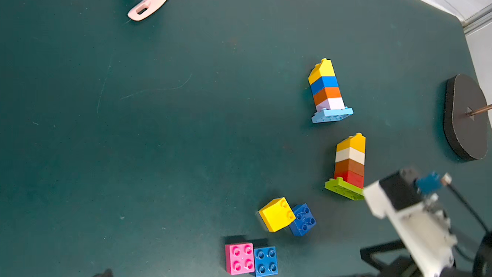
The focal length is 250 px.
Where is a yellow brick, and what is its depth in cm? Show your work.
Location: (277, 213)
Opposite edges: (264, 221), (290, 207)
Span in pixels = √((290 − 264)² + (221 − 207)²) = 30 px
Actual span ≈ 3.9 cm
Depth = focal length × actual span ÷ span in pixels = 250 × 3.9 ÷ 30 = 32.5 cm
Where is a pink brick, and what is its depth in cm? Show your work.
Location: (238, 252)
Opposite edges: (226, 260), (253, 257)
Span in pixels = √((253 − 226)² + (260 − 257)²) = 27 px
Actual span ≈ 3.5 cm
Depth = focal length × actual span ÷ span in pixels = 250 × 3.5 ÷ 27 = 32.4 cm
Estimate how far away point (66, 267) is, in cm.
25.5
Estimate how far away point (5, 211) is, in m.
0.25
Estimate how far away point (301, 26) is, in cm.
46.1
